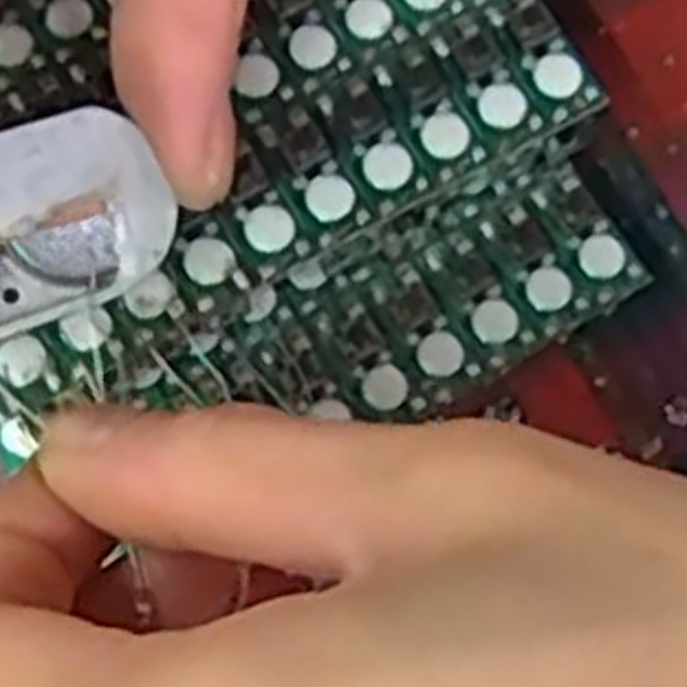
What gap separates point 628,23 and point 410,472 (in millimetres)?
124

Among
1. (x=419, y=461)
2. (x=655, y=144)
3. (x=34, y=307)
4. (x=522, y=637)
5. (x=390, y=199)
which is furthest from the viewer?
(x=655, y=144)

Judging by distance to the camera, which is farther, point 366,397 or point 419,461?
point 366,397

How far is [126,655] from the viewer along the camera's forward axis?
126mm

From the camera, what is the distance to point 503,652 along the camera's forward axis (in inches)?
4.62

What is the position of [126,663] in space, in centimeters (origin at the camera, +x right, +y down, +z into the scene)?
(-1.8, 2.7, 12.4)

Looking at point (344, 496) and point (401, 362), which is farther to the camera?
point (401, 362)

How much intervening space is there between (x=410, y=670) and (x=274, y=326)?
0.102m

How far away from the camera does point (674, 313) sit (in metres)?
0.225

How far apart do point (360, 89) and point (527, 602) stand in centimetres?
10.3

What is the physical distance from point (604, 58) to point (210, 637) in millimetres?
145

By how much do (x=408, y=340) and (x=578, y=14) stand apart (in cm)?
6.9

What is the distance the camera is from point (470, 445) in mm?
142

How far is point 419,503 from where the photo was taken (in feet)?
0.457

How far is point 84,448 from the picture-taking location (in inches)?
6.51

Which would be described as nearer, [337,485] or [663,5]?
[337,485]

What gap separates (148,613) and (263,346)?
0.054 metres

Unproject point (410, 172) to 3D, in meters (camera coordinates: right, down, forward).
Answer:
(0.010, -0.024, 0.202)

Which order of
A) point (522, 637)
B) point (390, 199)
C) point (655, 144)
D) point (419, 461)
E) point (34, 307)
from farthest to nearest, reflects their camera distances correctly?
point (655, 144)
point (390, 199)
point (34, 307)
point (419, 461)
point (522, 637)

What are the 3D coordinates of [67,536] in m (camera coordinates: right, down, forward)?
(-0.032, 0.022, 0.167)

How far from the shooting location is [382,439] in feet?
0.483

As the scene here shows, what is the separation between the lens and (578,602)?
123mm

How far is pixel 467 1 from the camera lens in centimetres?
21.0
